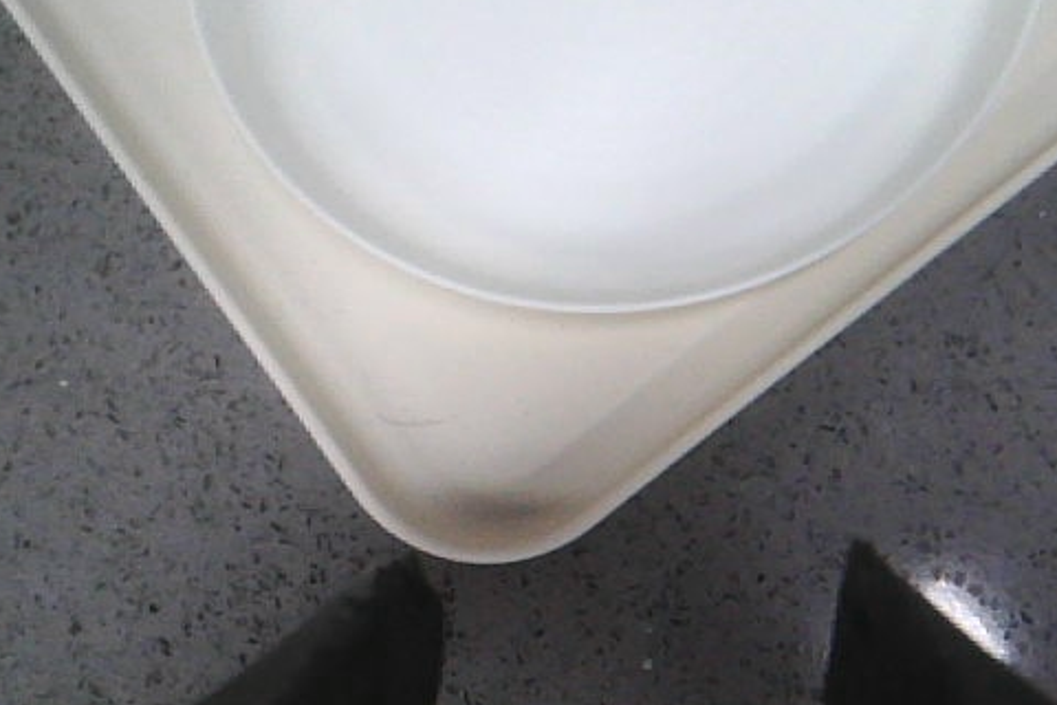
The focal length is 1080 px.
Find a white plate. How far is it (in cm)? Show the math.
Pixel: (617, 115)
Edge pixels: (236, 114), (978, 114)
Size in pixels = 978 − 236 = 742 px
True size ≈ 15.9 cm
Distance from the camera = focal length × true size / size in pixels = 1080 × 15.9 / 742 = 23.1 cm
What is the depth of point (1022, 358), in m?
0.225
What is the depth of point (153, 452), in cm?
23.8
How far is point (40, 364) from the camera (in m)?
0.245
